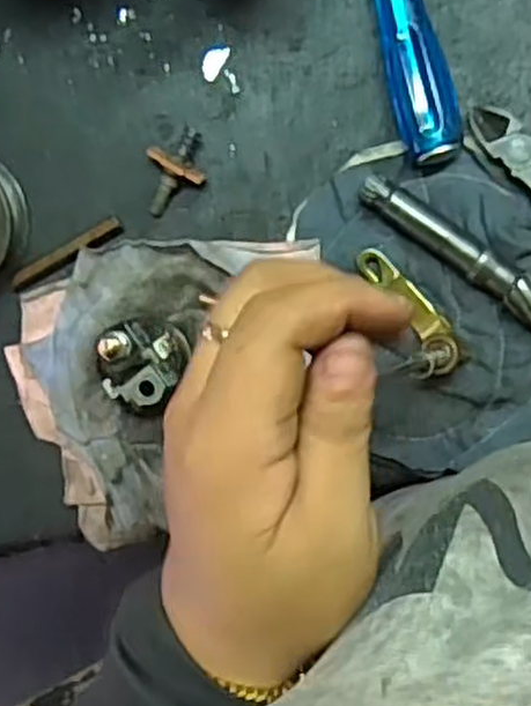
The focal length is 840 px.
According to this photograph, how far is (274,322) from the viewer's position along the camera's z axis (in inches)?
8.05

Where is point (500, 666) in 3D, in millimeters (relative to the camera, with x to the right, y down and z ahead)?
(54, 72, 187)

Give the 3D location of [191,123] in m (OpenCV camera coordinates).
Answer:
(-0.036, -0.113, 0.422)

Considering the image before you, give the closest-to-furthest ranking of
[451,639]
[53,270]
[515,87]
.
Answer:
[451,639], [515,87], [53,270]

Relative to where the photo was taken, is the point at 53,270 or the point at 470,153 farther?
the point at 53,270

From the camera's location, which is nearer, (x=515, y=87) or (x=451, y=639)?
(x=451, y=639)

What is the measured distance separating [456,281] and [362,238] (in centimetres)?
5.0

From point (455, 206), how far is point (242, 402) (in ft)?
0.747

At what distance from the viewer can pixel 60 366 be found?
1.457ft

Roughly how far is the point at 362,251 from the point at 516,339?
3.33 inches

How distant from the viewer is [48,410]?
0.455m

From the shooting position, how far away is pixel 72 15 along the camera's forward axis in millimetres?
426

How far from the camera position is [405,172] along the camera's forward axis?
40.1cm

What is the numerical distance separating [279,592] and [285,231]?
0.773ft

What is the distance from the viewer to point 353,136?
41.1 centimetres

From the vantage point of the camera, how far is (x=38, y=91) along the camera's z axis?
1.427 ft

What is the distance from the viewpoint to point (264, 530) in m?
0.215

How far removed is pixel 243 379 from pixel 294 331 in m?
0.017

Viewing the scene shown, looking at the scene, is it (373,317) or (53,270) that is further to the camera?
(53,270)

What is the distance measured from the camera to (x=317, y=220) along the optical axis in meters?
0.415

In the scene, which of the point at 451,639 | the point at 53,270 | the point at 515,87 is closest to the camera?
the point at 451,639

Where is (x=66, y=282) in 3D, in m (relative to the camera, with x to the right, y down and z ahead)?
(-0.101, -0.036, 0.441)

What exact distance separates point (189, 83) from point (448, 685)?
32.5cm
